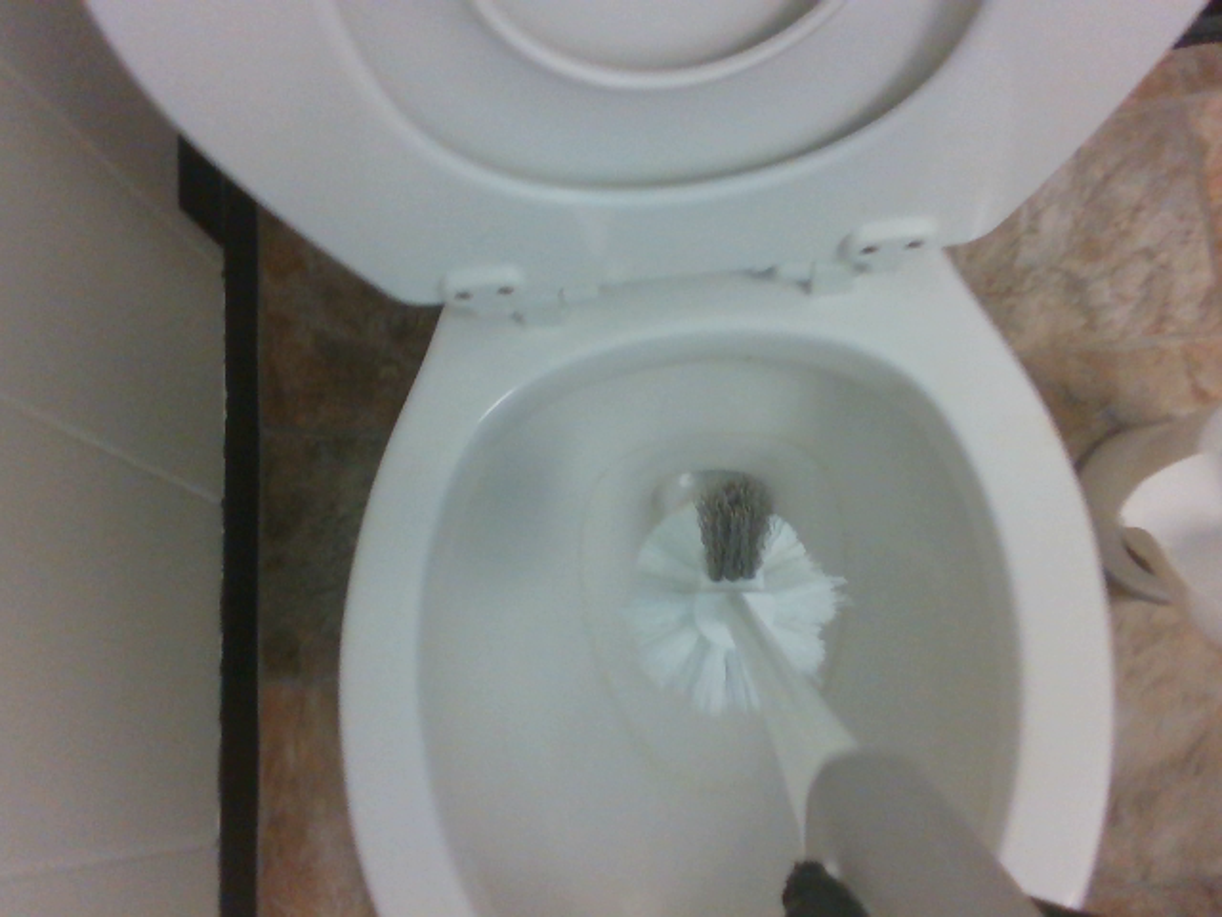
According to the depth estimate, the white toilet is 51 cm from the camera.
